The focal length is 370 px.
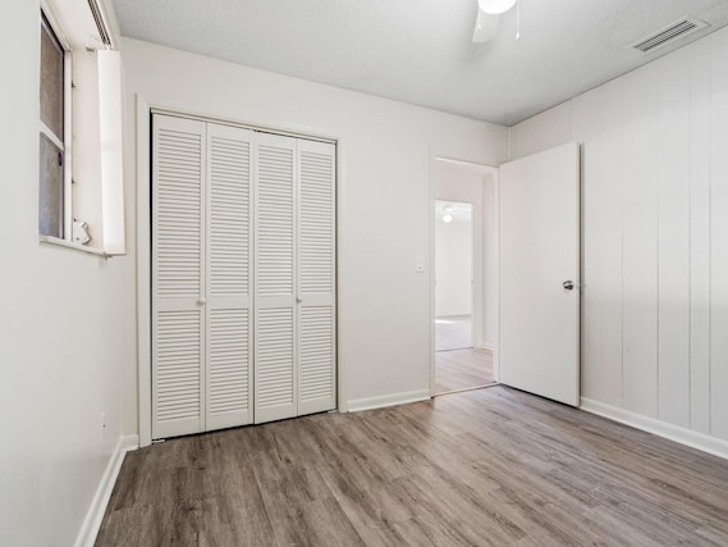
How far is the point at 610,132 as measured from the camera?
274cm

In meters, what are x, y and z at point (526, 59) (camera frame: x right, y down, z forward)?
(1.09, -1.43, 2.45)

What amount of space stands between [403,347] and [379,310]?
0.39 meters

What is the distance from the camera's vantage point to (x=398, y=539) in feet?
4.97

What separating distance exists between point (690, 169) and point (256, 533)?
123 inches

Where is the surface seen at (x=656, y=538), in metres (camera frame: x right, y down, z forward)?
(1.19, 1.08, 1.47)

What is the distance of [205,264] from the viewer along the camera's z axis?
2549mm

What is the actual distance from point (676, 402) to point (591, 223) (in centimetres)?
136

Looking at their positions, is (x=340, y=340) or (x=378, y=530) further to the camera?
(x=340, y=340)

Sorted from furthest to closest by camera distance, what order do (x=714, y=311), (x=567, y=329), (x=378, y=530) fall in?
1. (x=567, y=329)
2. (x=714, y=311)
3. (x=378, y=530)

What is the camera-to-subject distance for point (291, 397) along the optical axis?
278 centimetres

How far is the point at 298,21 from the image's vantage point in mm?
2153

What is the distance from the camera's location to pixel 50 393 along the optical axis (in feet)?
3.87

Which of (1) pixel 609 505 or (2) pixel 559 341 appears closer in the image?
(1) pixel 609 505

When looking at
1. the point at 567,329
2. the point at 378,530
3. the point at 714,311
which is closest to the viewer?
the point at 378,530

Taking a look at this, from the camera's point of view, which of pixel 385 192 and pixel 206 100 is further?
pixel 385 192

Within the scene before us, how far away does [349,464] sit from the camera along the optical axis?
212 centimetres

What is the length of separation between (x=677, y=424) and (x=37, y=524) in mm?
3176

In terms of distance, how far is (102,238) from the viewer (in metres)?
1.91

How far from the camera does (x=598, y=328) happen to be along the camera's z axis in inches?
112

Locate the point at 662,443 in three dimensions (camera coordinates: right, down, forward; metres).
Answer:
(1.88, 1.07, 2.28)

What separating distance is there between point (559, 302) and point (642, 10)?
1.97 metres

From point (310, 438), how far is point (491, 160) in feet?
9.55
